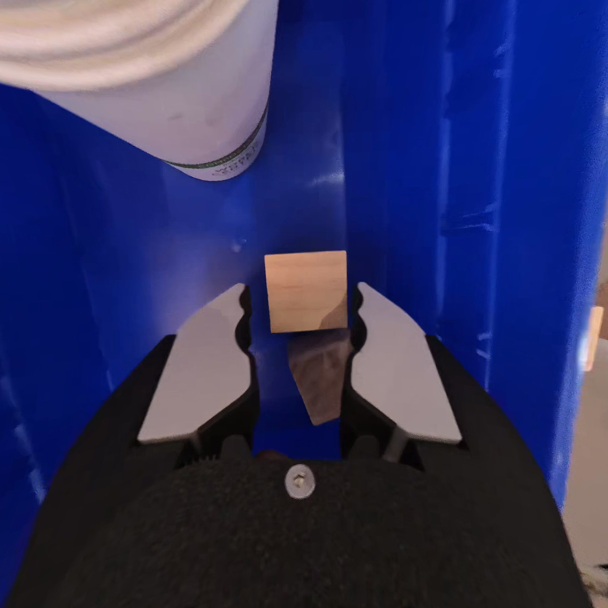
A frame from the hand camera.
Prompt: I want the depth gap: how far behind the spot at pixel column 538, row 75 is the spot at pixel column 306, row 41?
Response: Looks like 0.067 m.

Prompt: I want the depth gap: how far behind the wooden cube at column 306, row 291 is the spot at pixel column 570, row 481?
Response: Looks like 0.091 m.

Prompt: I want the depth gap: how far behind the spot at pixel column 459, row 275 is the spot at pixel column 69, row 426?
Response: Looks like 0.029 m.

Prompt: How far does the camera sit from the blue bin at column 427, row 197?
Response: Roughly 0.119 m.

